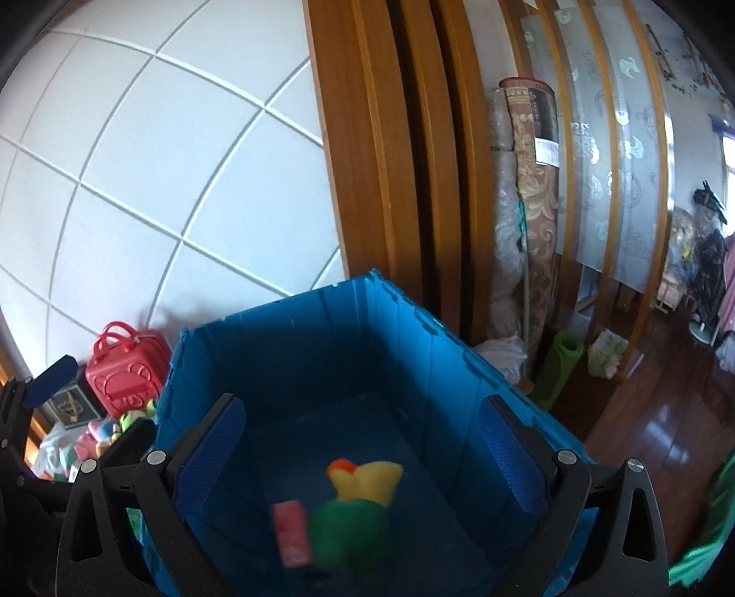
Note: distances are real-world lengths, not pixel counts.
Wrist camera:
dist the spot at column 325, row 351 to the spot at column 415, row 329 - 235 mm.
3D dist the spot at column 324, row 249 to the spot at column 371, row 398 - 436 mm.
depth of the spot at column 346, row 405 - 629 mm.
